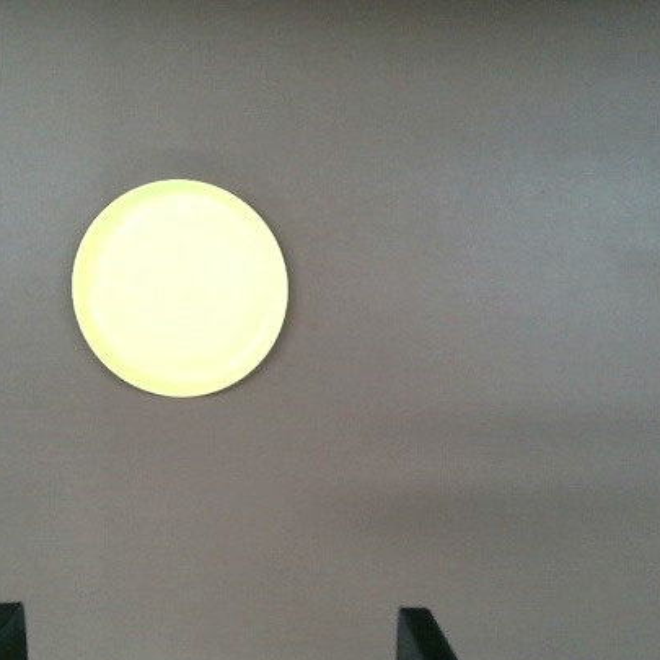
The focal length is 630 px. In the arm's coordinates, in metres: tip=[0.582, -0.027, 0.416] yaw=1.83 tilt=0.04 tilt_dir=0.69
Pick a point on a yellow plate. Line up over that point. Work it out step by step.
Yellow plate: pixel (178, 277)
Going straight down, the gripper lands at: (236, 390)
Error right in the image ≈ -0.049 m
Error up in the image ≈ 0.102 m
Image right, in the arm's axes = (cos(yaw), sin(yaw)) = (cos(1.83), sin(1.83)) = (-0.256, 0.967)
Image up, in the arm's axes = (-sin(yaw), cos(yaw)) = (-0.967, -0.256)
Move = error right * image right + error up * image up = -0.049 * (-0.256, 0.967) + 0.102 * (-0.967, -0.256) = (-0.086, -0.073) m
Target = tip + move = (0.582, -0.027) + (-0.086, -0.073) = (0.496, -0.100) m
Length of the move = sqrt((-0.086)^2 + (-0.073)^2) = 0.113 m
Already lined up (within 0.02 m)? 0.113 >= 0.02, so no
